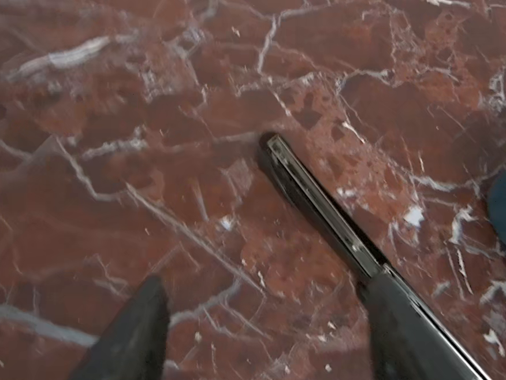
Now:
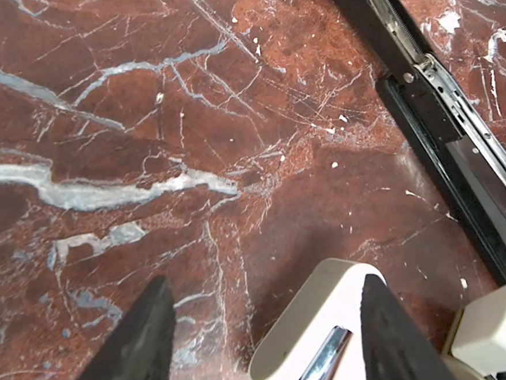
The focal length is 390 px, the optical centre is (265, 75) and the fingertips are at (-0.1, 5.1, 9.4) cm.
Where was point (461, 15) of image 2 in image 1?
[424, 207]
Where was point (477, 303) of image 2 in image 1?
out of view
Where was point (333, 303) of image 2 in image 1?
out of view
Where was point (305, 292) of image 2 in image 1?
out of view
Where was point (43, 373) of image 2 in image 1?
out of view
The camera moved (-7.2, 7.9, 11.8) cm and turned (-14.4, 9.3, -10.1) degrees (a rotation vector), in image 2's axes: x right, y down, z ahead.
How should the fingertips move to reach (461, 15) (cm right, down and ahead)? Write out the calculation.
Match in image 1: (424, 207)
Lens distortion: small
Corrected for the turn = (424, 207) rotated by (14.4, -9.3, 10.1) degrees = (333, 119)
Shift in x = 333 − 461 = -128 px
Pixels from centre = 333 − 265 = 68 px
Depth = (focal length × move right − pixels from centre × move ahead) ÷ shift = (390 × (-7.2) − 68 × 11.8) ÷ (-128) = (-2808 − 802.4) ÷ (-128) = -3610.4 ÷ (-128) = 28.2 cm
Right of the camera ≈ 14.2 cm
Down from the camera ≈ -4.1 cm
From the fingertips = (right, down, depth) − fingertips = (14.2, -4.1, 28.2) − (-0.1, 5.1, 9.4) = (14.3, -9.2, 18.8) cm
Would the fingertips close on that exact spot? no
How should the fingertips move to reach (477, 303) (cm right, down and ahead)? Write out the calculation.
Match in image 1: out of view, so can't triangulate
Depth ≈ 19.3 cm
Right of the camera ≈ 10.5 cm
Down from the camera ≈ 10.6 cm
From the fingertips = (right, down, depth) − fingertips = (10.5, 10.6, 19.3) − (-0.1, 5.1, 9.4) = (10.6, 5.5, 9.9) cm
Would the fingertips close on that exact spot? no
